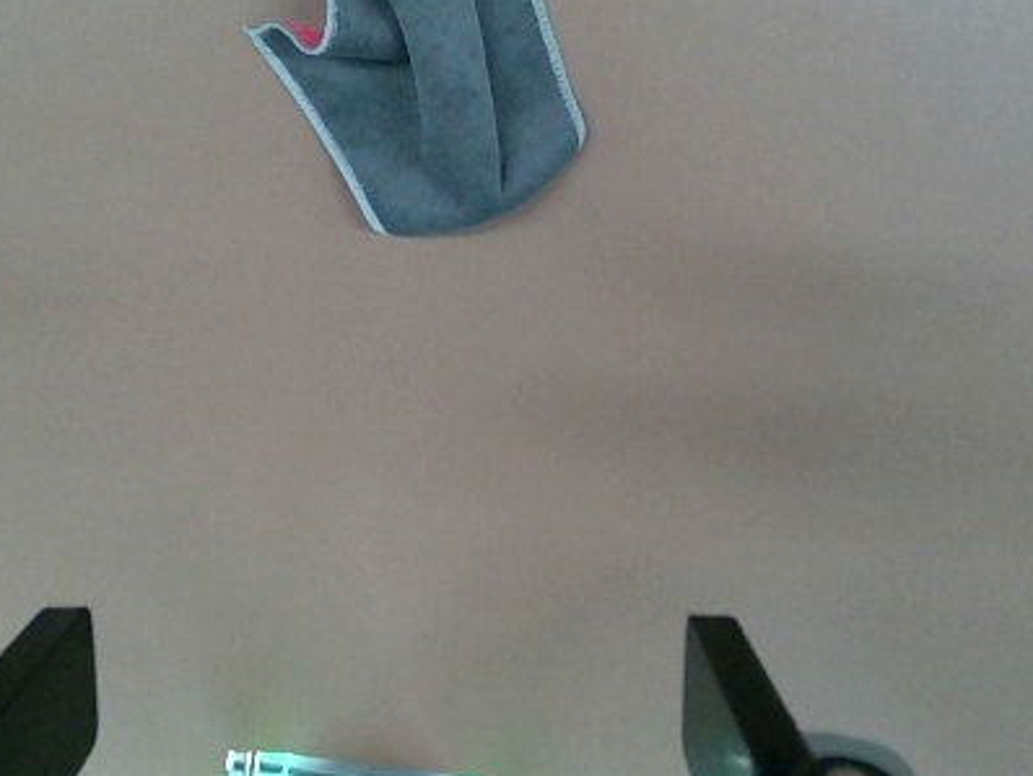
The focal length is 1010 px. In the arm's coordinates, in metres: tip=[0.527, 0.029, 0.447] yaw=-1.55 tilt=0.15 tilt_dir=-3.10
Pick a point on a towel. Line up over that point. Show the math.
Towel: at (434, 89)
Going straight down, the gripper lands at: (435, 173)
Gap right in the image ~ 0.001 m
Gap up in the image ~ 0.050 m
Image right, in the arm's axes = (cos(yaw), sin(yaw)) = (cos(-1.55), sin(-1.55)) = (0.021, -1.000)
Image up, in the arm's axes = (-sin(yaw), cos(yaw)) = (1.000, 0.021)
Move = gap right * image right + gap up * image up = 0.001 * (0.021, -1.000) + 0.050 * (1.000, 0.021) = (0.050, 0.000) m
Goal = tip + move = (0.527, 0.029) + (0.050, 0.000) = (0.577, 0.029) m
Distance to move = sqrt(0.050**2 + 0.000**2) = 0.050 m
Lined up to begin with (within 0.02 m)? 0.050 >= 0.02, so no
